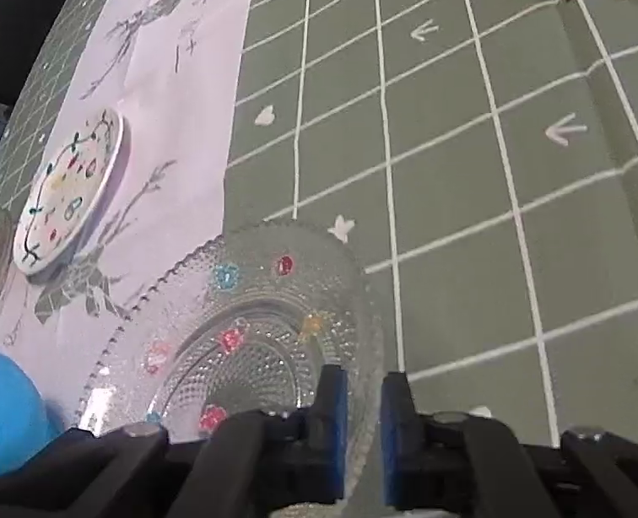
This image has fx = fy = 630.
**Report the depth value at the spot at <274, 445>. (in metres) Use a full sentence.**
Looking through the camera, the spot at <274, 445> is about 0.096 m away.

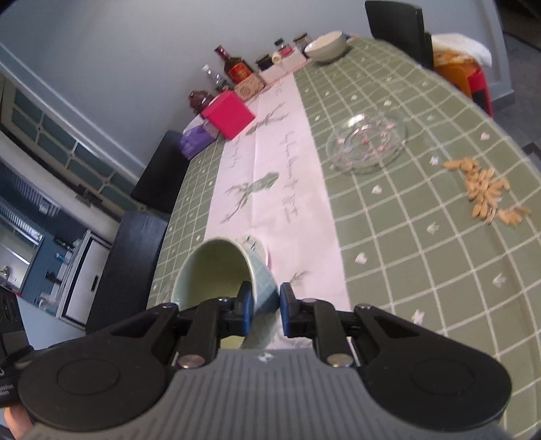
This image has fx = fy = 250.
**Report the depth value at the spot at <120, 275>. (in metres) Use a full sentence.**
Looking through the camera, the spot at <120, 275> is about 0.588 m away.

